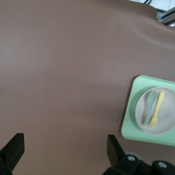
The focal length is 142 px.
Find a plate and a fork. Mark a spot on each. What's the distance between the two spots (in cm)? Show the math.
Plate: pixel (170, 112), depth ≈ 58.0 cm
Fork: pixel (157, 109), depth ≈ 57.2 cm
Gap in the image plane ≈ 6.1 cm
Depth gap = 58.0 - 57.2 = 0.8 cm
Straight-line distance = sqrt(gap in the image plane^2 + depth gap^2) = sqrt(6.1^2 + 0.8^2) = 6.2 cm
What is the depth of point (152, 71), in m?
0.567
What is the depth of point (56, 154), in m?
0.579
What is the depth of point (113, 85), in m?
0.561
